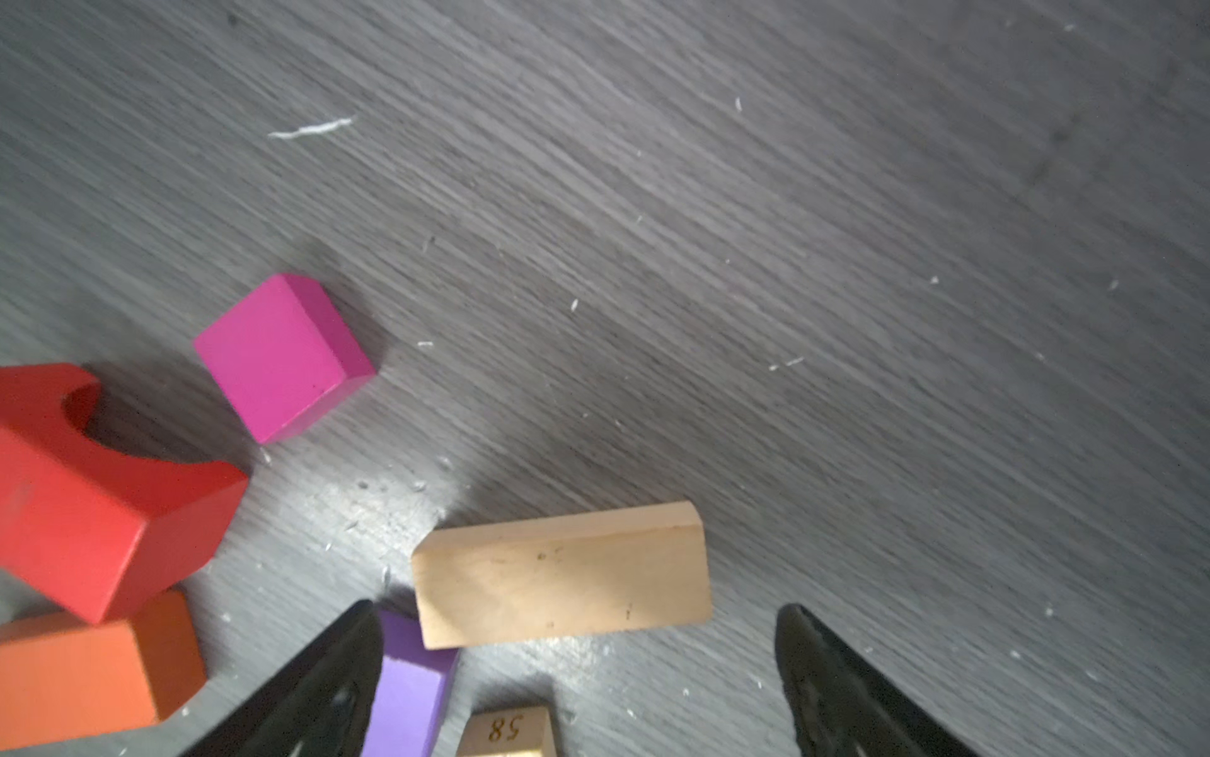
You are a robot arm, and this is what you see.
In camera coordinates, the tan plank @ (563, 576) has a depth of 10.7 centimetres.
The real-world length of the tan plank @ (563, 576) comes to approximately 7.4 centimetres.
The purple cube @ (409, 688) has a depth from the camera of 11.1 centimetres.
